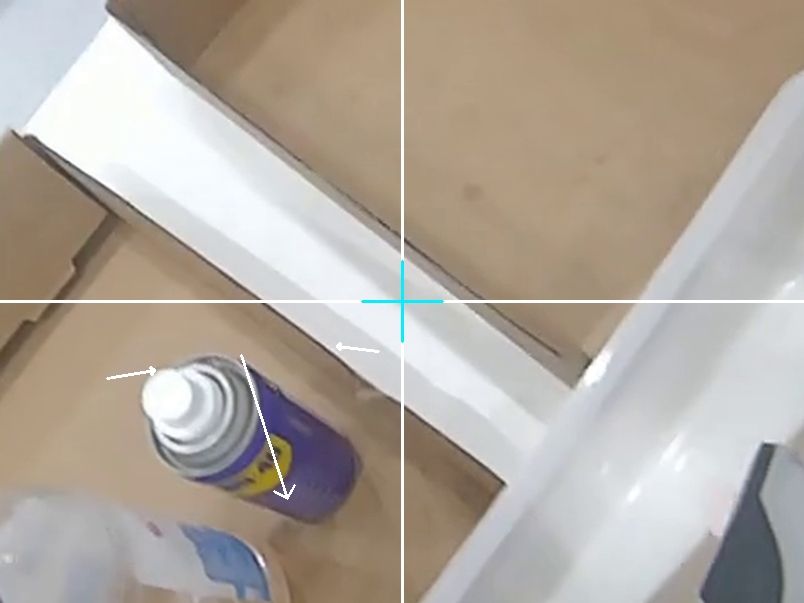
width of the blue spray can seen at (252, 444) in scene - 4.1 cm
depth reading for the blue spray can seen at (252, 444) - 27.8 cm
